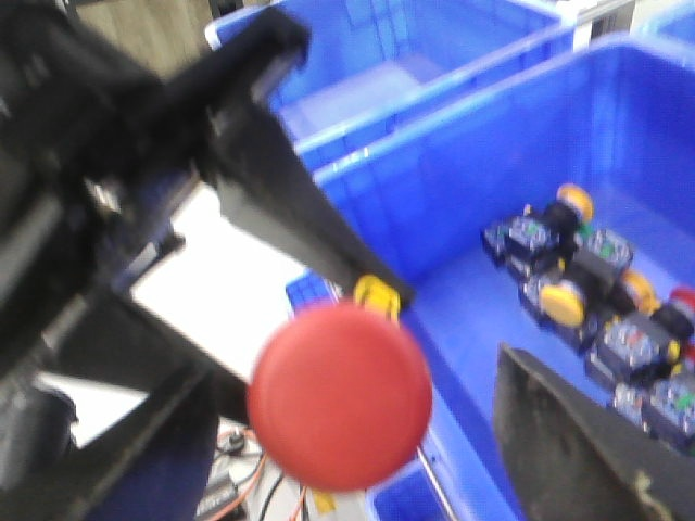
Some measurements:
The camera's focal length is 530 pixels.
- Let me know the depth of the spot at pixel [206, 138]. Reply in plain English.
- It's about 161 millimetres away.
- Can you tell how far the spot at pixel [675, 135] is from the camera? Reply in plain English.
- The depth is 455 millimetres.
- I want the one farther from the camera, the spot at pixel [443, 138] or the spot at pixel [131, 185]. Reply in plain English.
- Farther: the spot at pixel [443, 138]
